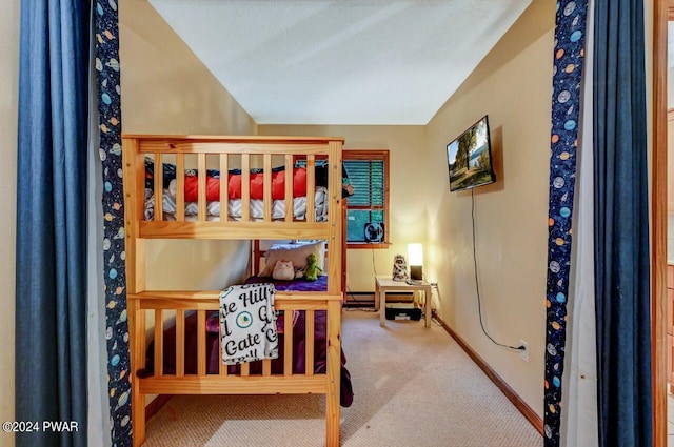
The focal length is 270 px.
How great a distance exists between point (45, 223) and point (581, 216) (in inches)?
76.9

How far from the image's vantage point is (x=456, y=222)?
103 inches

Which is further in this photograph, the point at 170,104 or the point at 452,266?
the point at 452,266

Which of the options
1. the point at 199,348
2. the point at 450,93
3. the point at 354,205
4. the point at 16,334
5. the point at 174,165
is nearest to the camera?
the point at 16,334

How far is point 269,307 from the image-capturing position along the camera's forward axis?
1347mm

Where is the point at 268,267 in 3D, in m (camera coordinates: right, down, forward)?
(-0.78, 0.50, 3.03)

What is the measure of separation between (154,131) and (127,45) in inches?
17.4

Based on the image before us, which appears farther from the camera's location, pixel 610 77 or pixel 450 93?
pixel 450 93

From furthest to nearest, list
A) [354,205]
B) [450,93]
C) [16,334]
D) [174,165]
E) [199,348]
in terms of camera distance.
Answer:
1. [354,205]
2. [450,93]
3. [174,165]
4. [199,348]
5. [16,334]

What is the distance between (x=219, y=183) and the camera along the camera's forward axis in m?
1.36

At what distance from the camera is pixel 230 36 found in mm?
1836

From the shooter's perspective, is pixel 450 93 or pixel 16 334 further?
pixel 450 93

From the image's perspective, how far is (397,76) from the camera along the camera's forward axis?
234 centimetres

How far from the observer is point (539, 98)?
1.49m

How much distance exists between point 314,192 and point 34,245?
104 cm

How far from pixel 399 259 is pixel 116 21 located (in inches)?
119

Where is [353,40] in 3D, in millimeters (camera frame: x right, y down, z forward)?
(114, -1279, 1861)

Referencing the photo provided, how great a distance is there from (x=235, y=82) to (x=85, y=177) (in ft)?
6.12

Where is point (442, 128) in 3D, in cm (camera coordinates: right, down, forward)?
(118, -106, 298)

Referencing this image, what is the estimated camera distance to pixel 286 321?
1373 millimetres

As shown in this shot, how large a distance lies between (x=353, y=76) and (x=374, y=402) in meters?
2.51

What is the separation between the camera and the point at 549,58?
1.41 metres

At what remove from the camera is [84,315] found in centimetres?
98
